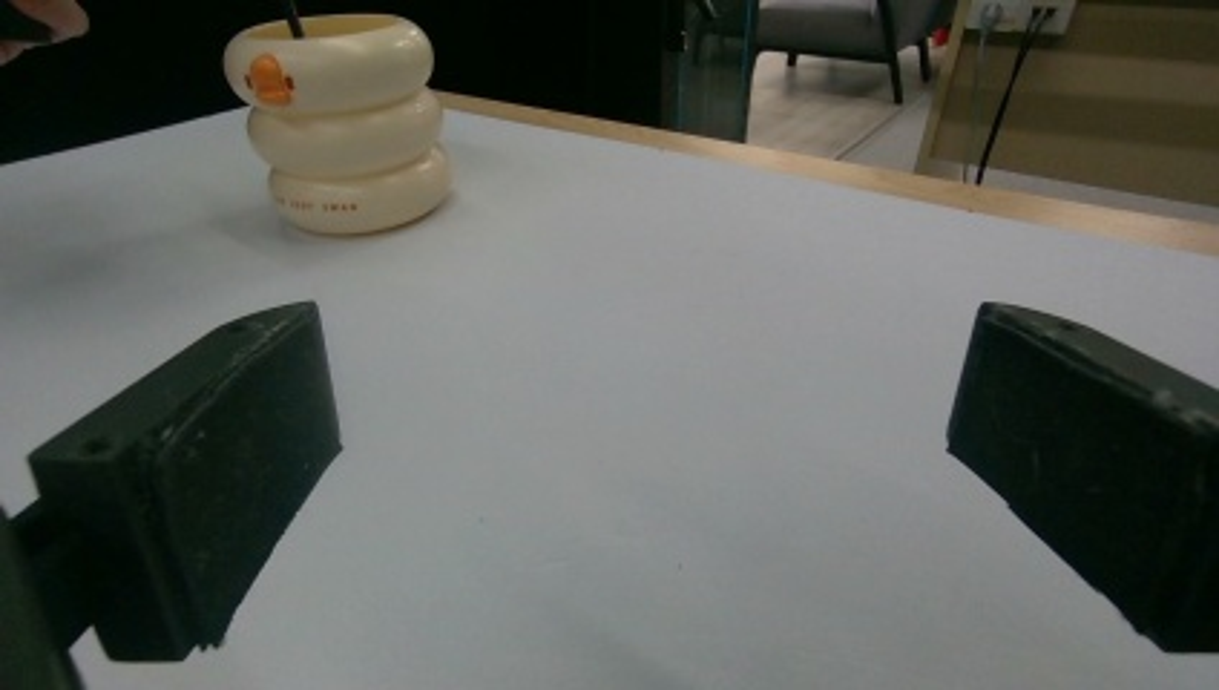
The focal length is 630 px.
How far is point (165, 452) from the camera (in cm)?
5.6
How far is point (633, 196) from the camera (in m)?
0.378
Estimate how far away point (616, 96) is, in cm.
153.3
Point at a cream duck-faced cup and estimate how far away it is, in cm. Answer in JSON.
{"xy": [332, 84], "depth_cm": 29.5}
